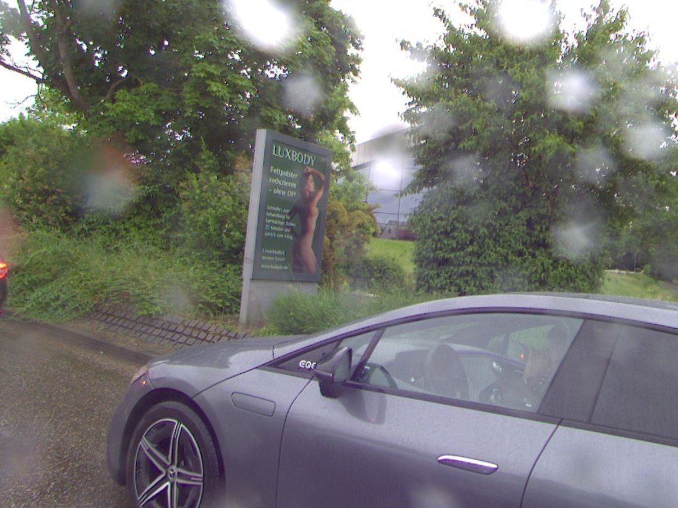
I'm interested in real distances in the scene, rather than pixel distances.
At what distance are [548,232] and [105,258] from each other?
6.48m

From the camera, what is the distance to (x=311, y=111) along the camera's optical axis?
13.7 metres

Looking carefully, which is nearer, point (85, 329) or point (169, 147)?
point (85, 329)

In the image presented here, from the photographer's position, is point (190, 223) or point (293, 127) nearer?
point (190, 223)

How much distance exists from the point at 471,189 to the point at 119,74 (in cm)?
808

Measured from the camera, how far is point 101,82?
13.6 metres

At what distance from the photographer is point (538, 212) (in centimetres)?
715

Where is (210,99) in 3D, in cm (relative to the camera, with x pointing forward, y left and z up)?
(1044, 207, 244)

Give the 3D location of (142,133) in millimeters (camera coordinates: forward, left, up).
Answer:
(11105, 3335, 2001)

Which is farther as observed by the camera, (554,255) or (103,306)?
(103,306)

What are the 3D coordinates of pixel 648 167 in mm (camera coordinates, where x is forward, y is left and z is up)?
(6749, -3589, 970)

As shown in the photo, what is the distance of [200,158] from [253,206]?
3449mm

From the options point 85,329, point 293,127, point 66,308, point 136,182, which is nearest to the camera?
point 85,329

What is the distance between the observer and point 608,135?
6.60 meters

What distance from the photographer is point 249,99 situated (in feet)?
36.6

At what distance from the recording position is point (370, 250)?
36.2ft

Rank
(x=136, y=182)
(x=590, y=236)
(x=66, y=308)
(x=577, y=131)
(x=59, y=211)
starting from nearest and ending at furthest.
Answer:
(x=577, y=131) → (x=590, y=236) → (x=66, y=308) → (x=136, y=182) → (x=59, y=211)

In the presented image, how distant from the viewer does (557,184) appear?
6.98 m

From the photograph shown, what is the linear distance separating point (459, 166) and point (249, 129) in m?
4.82

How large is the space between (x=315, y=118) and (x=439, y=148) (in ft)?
24.6

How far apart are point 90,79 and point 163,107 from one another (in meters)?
2.62

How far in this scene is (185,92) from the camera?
40.2ft

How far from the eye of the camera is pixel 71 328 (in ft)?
28.6
